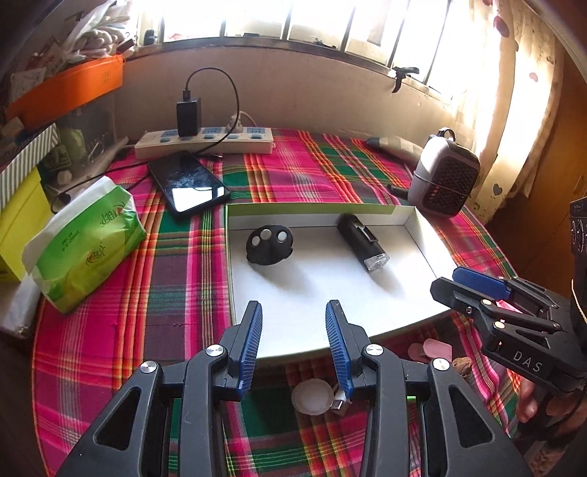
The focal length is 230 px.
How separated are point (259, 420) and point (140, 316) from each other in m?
0.129

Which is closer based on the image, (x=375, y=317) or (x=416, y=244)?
(x=375, y=317)

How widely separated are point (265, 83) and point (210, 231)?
1.301 feet

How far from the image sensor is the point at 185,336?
15.6 centimetres

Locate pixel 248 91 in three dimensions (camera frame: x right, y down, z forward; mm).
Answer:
(-101, -356, 412)

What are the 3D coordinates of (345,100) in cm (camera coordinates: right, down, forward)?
(13.1, -37.4, 46.8)

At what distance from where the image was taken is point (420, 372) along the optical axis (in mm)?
66

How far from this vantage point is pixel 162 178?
0.266 m

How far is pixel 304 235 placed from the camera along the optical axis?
247 millimetres

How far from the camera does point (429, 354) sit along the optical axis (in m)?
0.151

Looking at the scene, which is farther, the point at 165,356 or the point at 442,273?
the point at 442,273

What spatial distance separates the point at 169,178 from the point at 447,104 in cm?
78.6

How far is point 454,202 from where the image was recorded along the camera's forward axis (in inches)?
12.00

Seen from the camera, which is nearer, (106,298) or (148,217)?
(106,298)

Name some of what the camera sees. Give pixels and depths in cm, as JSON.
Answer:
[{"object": "round black key fob", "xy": [270, 242], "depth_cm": 20.3}, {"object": "black bike light", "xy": [362, 246], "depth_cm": 23.0}, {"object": "phone", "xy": [188, 185], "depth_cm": 26.3}, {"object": "white round case", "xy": [312, 397], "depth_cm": 12.9}]

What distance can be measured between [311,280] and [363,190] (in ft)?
0.665

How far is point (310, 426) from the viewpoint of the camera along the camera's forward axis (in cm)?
12.7

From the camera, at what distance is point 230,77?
14.68 inches
